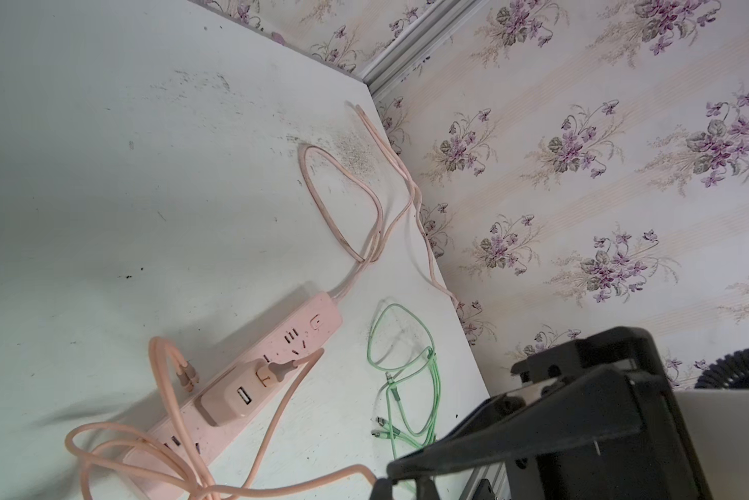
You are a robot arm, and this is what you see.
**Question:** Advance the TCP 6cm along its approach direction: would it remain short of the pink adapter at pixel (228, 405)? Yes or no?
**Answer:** Yes.

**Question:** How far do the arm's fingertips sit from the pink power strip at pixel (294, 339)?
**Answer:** Distance is 27.2cm.

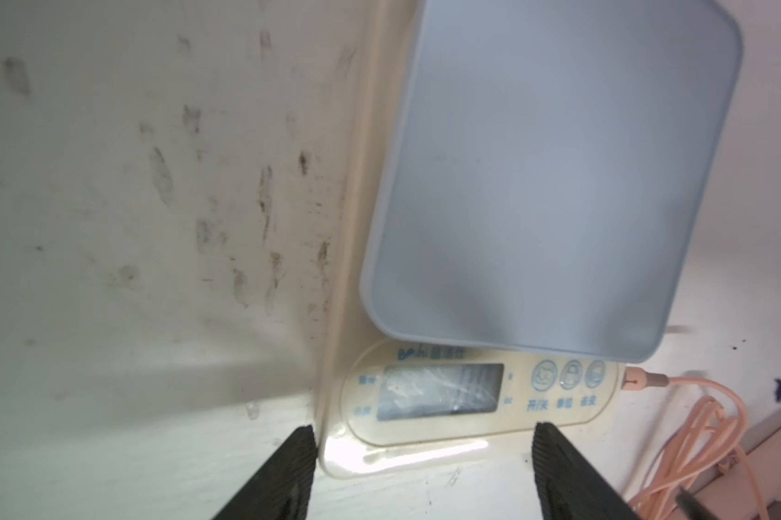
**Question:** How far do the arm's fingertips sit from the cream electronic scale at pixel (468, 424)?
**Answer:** Distance is 2.4cm.

